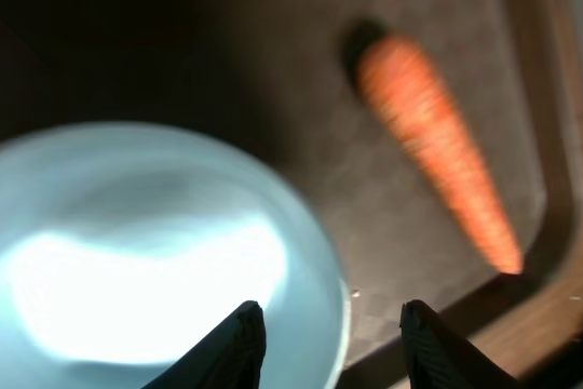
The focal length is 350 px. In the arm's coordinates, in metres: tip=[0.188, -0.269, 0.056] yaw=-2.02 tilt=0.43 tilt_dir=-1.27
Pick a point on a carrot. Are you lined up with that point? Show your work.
Carrot: at (403, 86)
Going straight down, the gripper lands at: (295, 270)
Error right in the image ≈ 0.039 m
Error up in the image ≈ 0.067 m
Image right, in the arm's axes = (cos(yaw), sin(yaw)) = (cos(-2.02), sin(-2.02)) = (-0.434, -0.901)
Image up, in the arm's axes = (-sin(yaw), cos(yaw)) = (0.901, -0.434)
Move = error right × image right + error up × image up = 0.039 × (-0.434, -0.901) + 0.067 × (0.901, -0.434) = (0.043, -0.064) m
Target = tip + move = (0.188, -0.269) + (0.043, -0.064) = (0.231, -0.333) m
Distance to move = √(0.043² + (-0.064)²) = 0.077 m
Lined up (within 0.02 m)? 0.077 ≥ 0.02, so no
